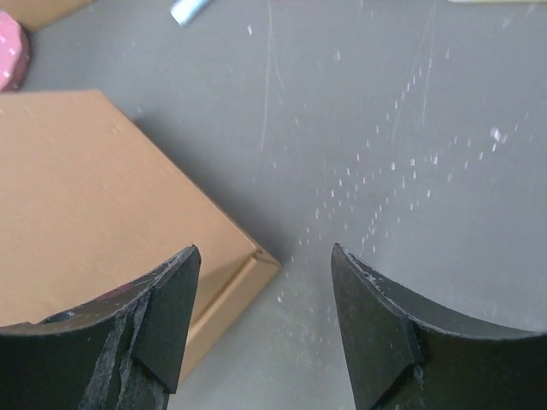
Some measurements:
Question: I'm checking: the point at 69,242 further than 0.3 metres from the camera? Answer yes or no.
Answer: no

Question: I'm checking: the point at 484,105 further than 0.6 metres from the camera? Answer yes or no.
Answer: no

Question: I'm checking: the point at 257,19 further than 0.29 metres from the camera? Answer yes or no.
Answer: yes

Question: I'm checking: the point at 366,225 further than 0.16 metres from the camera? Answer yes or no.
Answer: yes

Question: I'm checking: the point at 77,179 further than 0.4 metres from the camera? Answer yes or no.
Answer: no

